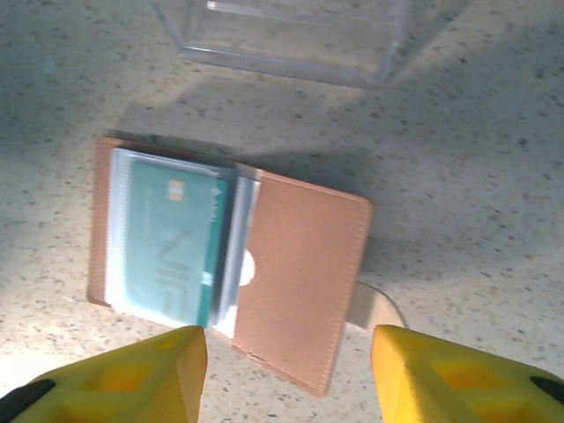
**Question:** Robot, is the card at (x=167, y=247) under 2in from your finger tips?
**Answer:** no

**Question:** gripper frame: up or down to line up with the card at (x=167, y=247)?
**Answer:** down

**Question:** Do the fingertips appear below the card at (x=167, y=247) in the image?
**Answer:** yes

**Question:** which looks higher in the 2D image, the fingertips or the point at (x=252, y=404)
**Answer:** the fingertips

